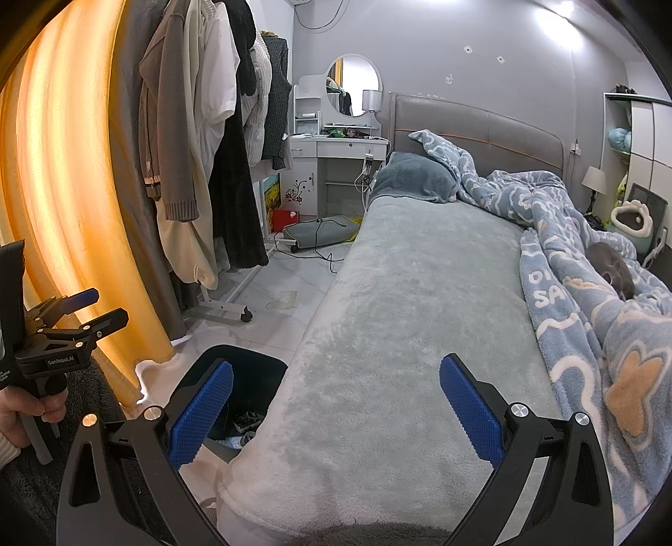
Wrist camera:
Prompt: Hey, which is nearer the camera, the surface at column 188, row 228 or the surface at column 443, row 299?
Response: The surface at column 443, row 299

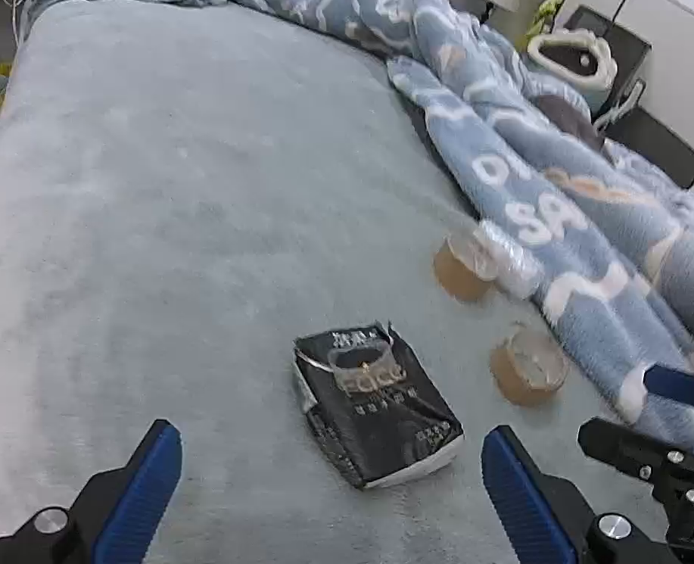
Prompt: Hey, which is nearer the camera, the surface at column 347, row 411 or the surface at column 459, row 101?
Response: The surface at column 347, row 411

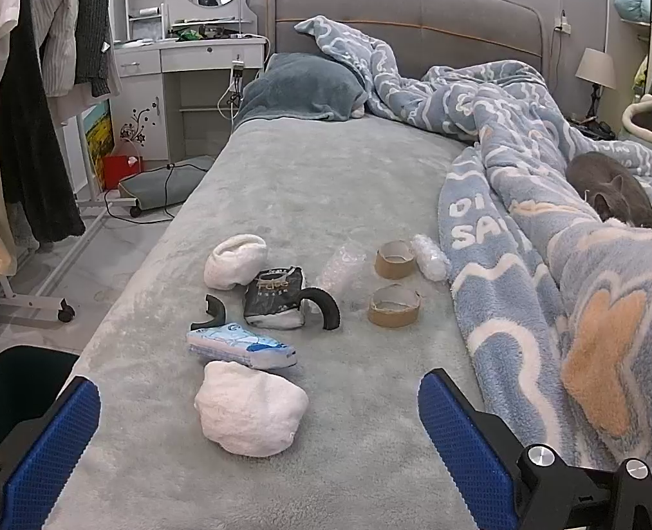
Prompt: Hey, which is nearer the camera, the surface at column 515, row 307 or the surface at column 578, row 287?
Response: The surface at column 578, row 287

